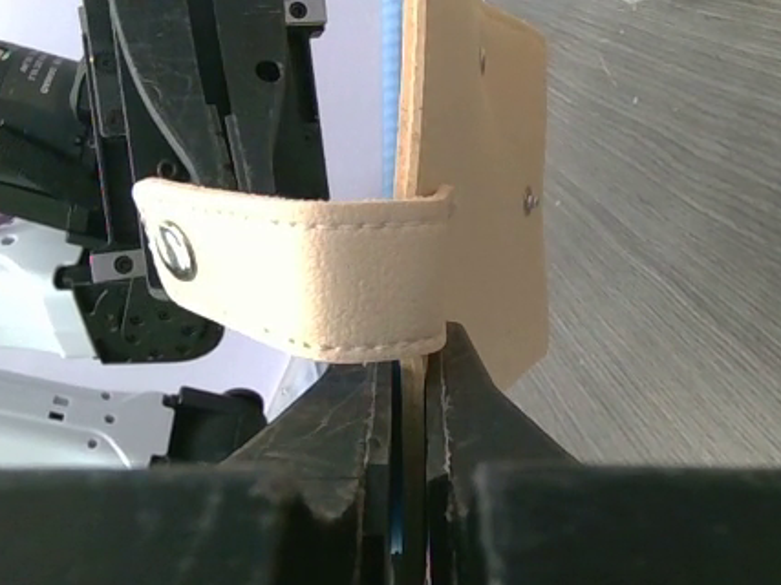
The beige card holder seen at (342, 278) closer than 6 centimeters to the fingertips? yes
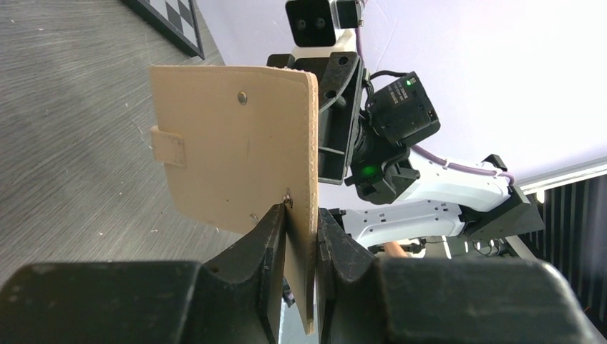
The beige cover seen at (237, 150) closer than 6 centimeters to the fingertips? yes
